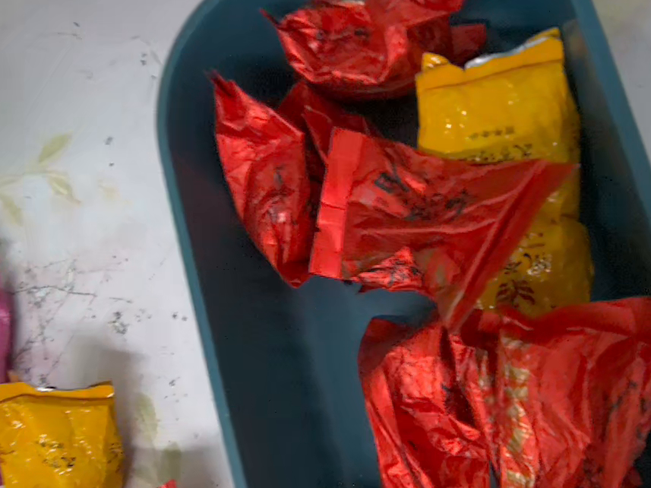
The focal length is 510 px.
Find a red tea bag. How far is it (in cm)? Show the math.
Pixel: (355, 37)
Opposite edges: (290, 63), (449, 22)
Apparent size = √((449 - 290)² + (63 - 22)²) = 164 px
True size ≈ 6.5 cm
Distance from the camera = focal length × true size / apparent size = 510 × 6.5 / 164 = 20.2 cm
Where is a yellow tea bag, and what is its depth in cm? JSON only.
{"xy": [57, 436], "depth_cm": 25.9}
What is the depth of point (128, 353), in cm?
29.3
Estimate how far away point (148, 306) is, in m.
0.290
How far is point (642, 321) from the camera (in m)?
0.142
